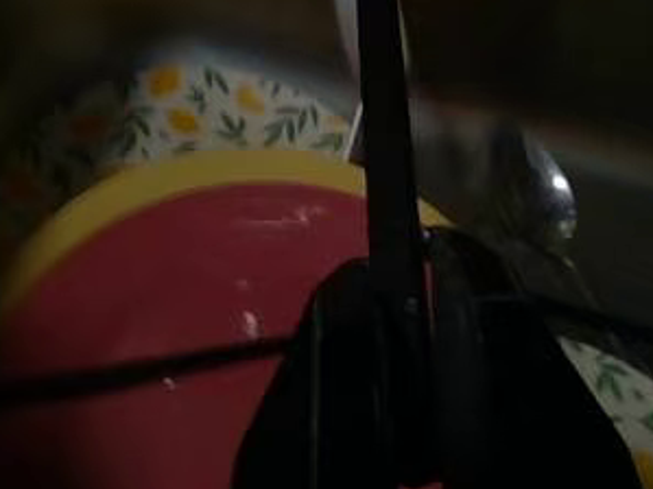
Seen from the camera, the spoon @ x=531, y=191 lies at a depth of 40.8cm.
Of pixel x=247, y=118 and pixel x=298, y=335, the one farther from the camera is pixel x=247, y=118.
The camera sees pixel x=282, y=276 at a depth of 34.1cm.
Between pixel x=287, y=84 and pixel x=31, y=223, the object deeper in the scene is pixel x=287, y=84.
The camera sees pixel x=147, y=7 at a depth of 38.9cm.
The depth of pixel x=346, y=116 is 41.8cm.
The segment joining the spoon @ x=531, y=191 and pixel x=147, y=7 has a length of 19.6cm.
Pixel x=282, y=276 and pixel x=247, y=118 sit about 10.6cm from each other.
